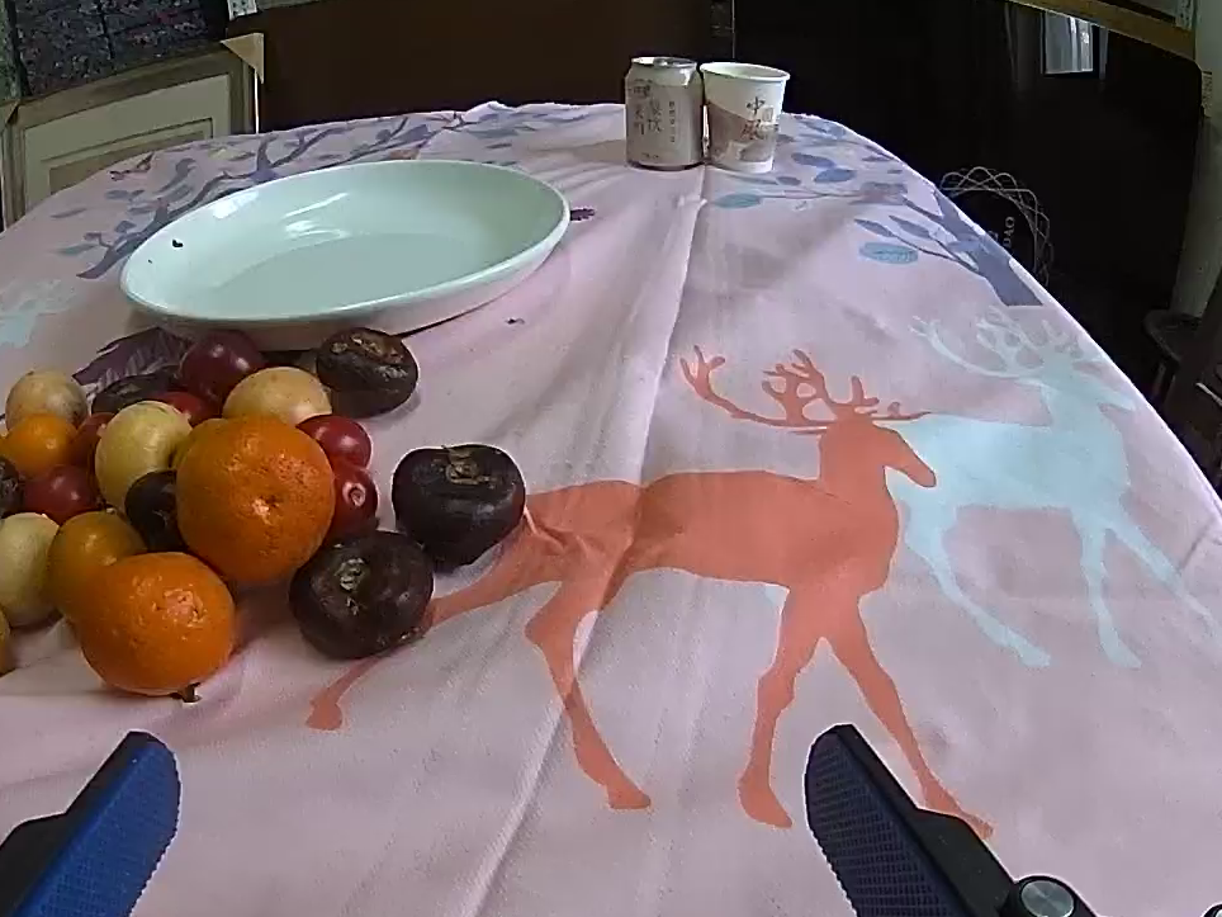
In the image, which direction should the dark fruit at (361,594) be nudged to increase its distance from the orange at (157,623), right or left?
1: left 2: right
Answer: 2: right
To keep the dark fruit at (361,594) from colliding with the paper cup, which sideways direction in the image should it not be moved, left or right?
1: right 2: left
Answer: 1: right
Which side of the paper cup would I tap, left or right as seen in the image, to move it closer to the orange at (157,623)?
1: left 2: right
Answer: 2: right
Suppose the picture is drawn on a screen starting at its bottom row. Which shows up first, the orange at (157,623) or the paper cup?
1: the orange 2: the paper cup
Answer: 1: the orange
Where would you grab the white oval plate at (290,261), its left or right side, to pull it in toward the middle of the image?
1: right 2: left
Answer: 1: right
